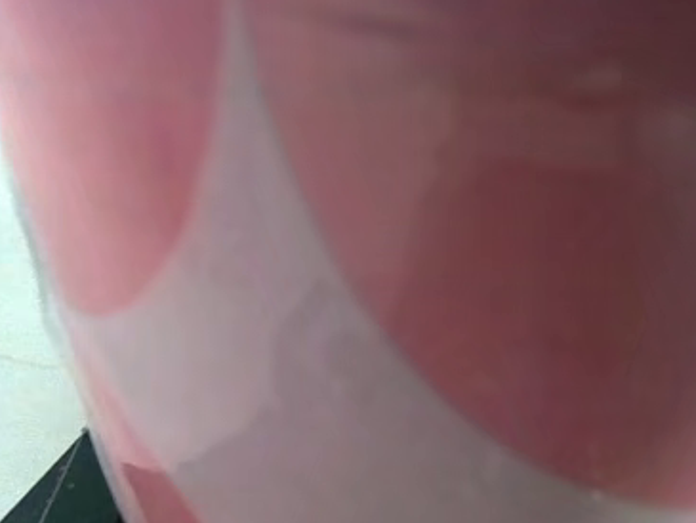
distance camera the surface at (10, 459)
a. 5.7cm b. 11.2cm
b

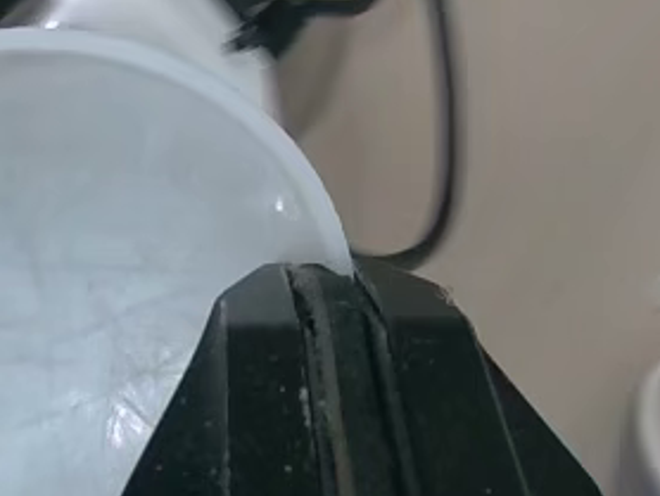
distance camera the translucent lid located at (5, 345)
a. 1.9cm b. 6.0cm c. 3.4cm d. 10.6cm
d

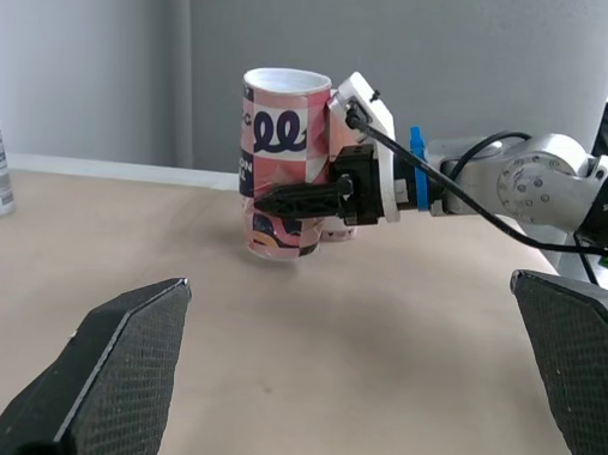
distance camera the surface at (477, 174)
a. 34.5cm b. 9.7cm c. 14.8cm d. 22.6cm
a

